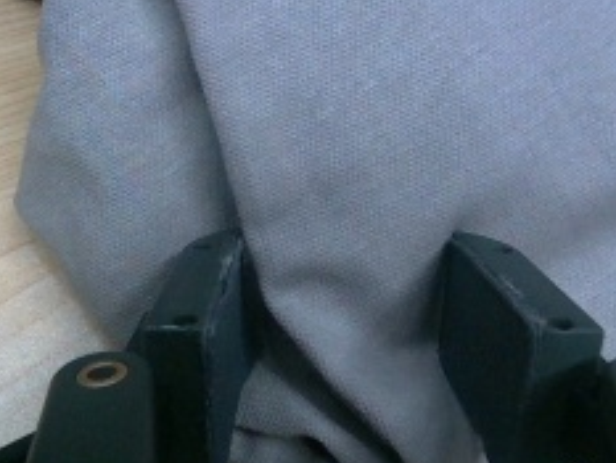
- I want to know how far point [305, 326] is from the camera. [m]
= 0.085
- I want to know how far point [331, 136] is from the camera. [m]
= 0.090
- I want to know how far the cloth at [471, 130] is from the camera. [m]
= 0.096
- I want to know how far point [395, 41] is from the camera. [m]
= 0.094
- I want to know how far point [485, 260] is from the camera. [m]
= 0.085
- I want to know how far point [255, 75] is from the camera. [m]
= 0.090
